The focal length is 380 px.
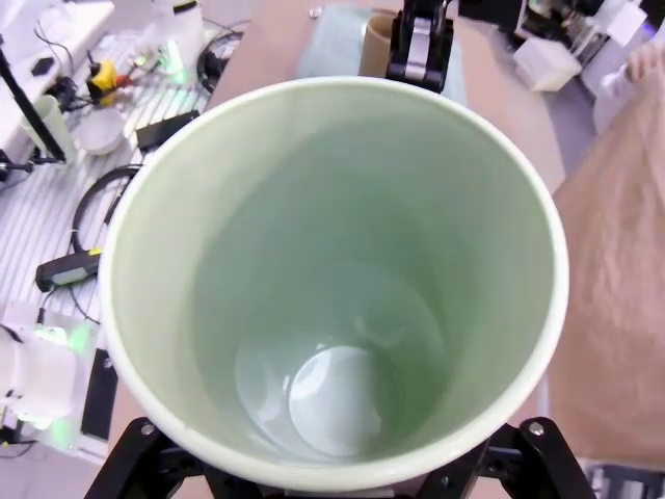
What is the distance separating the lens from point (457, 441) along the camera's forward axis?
0.05 metres

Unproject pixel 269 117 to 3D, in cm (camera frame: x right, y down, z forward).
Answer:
(-2.0, -4.2, 10.7)

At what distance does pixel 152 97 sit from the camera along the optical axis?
771 mm

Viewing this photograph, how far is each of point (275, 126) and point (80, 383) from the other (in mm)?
629

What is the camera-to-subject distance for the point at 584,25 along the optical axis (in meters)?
2.12

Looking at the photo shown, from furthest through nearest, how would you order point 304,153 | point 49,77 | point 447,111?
point 49,77, point 304,153, point 447,111

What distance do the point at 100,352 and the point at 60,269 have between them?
0.17 metres

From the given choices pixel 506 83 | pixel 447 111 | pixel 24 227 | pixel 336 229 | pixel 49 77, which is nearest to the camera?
pixel 447 111

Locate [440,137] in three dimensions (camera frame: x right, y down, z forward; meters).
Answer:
(0.030, -0.035, 0.103)

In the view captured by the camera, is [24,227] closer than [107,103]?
Yes

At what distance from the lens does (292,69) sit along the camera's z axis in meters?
0.67

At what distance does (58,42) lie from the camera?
2.363ft

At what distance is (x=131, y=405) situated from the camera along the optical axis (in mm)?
407

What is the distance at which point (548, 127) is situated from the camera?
2054mm

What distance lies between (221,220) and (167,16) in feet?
2.73

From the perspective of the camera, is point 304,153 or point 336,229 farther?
point 336,229

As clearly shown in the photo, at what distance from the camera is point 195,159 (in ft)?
0.33

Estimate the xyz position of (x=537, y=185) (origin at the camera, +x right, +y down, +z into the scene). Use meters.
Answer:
(0.048, -0.017, 0.080)

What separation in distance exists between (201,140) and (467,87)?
788mm

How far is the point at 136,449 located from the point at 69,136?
80.3cm

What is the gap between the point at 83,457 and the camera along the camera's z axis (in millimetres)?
472

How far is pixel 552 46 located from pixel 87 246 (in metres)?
2.86
